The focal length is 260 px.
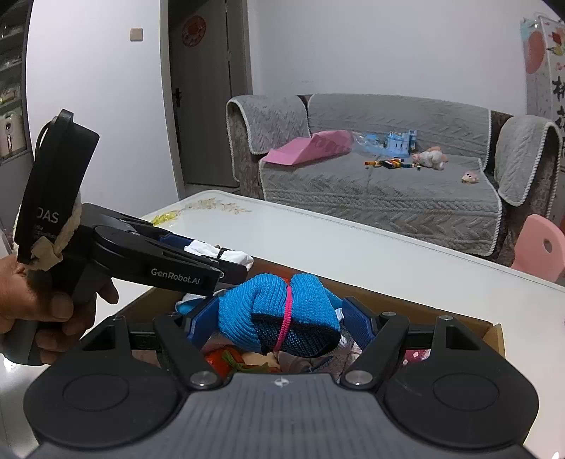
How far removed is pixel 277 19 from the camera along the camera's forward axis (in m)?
1.46

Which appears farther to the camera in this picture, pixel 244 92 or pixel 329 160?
pixel 244 92

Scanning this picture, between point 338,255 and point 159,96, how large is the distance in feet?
4.91

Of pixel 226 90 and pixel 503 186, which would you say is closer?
pixel 503 186

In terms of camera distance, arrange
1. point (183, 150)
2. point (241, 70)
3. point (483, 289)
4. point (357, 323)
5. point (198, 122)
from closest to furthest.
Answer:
point (357, 323)
point (483, 289)
point (241, 70)
point (198, 122)
point (183, 150)

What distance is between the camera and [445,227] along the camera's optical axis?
2.856ft

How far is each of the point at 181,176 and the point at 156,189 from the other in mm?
197

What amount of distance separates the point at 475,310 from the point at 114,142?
1596 millimetres

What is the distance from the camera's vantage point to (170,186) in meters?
1.55

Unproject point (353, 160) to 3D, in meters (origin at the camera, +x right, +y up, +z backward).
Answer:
(0.342, 0.379, -1.171)

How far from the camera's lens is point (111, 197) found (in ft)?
4.10

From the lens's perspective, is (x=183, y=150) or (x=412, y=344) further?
(x=183, y=150)

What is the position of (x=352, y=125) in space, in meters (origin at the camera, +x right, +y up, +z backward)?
(0.436, 0.700, -1.450)

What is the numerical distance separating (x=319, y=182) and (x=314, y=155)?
0.493ft

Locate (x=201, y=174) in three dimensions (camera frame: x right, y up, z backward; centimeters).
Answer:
(-78.3, 65.7, -246.0)

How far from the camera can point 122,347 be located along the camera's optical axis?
0.217 ft

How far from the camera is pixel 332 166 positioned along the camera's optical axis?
1169 mm

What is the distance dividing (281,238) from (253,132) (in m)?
1.01

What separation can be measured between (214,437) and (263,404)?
14 mm

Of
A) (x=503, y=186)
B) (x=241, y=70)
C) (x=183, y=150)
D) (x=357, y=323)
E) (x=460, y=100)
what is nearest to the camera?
(x=357, y=323)

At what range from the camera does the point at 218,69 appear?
1.81 metres

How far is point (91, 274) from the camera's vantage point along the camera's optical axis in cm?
13.3

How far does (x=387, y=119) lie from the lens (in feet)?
4.32
